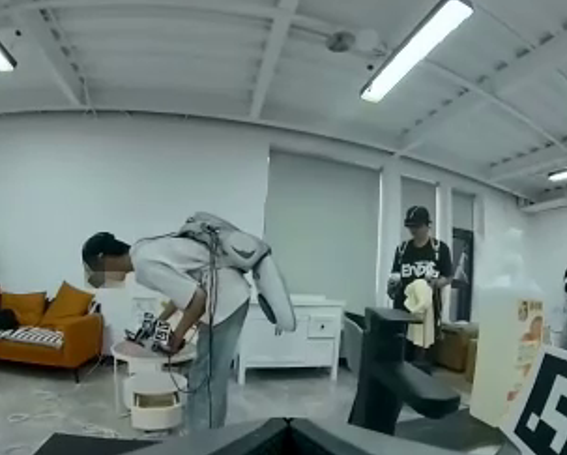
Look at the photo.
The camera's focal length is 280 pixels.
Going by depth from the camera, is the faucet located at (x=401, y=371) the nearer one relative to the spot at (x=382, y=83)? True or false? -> true
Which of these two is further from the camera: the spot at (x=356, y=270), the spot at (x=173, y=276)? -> the spot at (x=356, y=270)
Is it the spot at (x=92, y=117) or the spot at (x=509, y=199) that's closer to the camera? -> the spot at (x=92, y=117)
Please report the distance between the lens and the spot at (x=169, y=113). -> ~2.85 m
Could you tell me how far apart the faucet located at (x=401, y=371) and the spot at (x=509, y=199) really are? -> ~5.22 m
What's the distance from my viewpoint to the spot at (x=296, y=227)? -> ~3.08 m
